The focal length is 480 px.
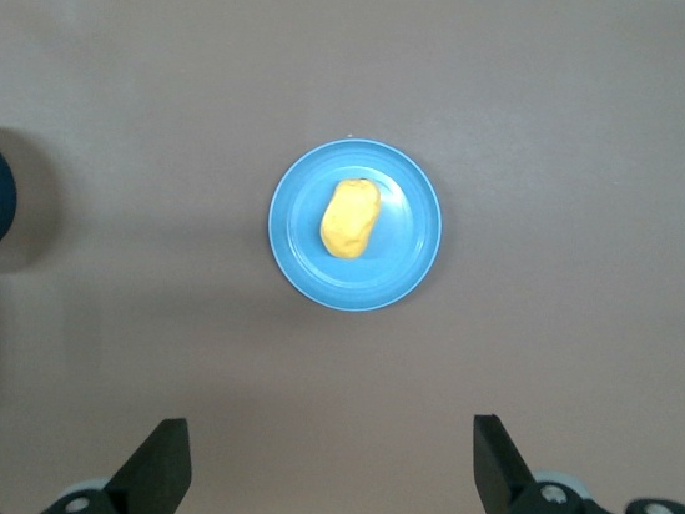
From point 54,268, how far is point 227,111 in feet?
0.959

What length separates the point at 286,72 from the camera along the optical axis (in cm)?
55.6

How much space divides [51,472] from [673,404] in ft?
2.612

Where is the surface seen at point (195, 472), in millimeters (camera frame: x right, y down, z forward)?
(-190, 278, 633)

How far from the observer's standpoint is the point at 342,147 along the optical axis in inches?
21.62

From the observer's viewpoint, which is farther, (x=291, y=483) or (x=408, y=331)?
(x=291, y=483)

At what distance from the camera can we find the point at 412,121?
55.3cm

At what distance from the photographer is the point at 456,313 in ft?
1.901

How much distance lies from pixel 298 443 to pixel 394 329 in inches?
7.56

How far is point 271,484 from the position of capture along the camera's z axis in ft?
2.060

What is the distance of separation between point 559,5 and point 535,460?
545 mm

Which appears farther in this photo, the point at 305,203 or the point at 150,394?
the point at 150,394

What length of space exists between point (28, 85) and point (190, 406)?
43.3 centimetres

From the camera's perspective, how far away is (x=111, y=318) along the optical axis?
61.3 centimetres

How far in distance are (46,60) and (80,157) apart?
0.118 m

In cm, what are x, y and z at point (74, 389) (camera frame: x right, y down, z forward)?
(-34.2, 17.0, 63.0)

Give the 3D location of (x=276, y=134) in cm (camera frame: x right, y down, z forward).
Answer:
(-7.7, -14.4, 56.7)

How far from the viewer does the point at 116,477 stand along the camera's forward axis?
0.389ft

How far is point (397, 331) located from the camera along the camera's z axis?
58.8cm

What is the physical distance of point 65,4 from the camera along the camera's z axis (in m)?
0.563

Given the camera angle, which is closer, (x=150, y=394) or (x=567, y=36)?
(x=567, y=36)
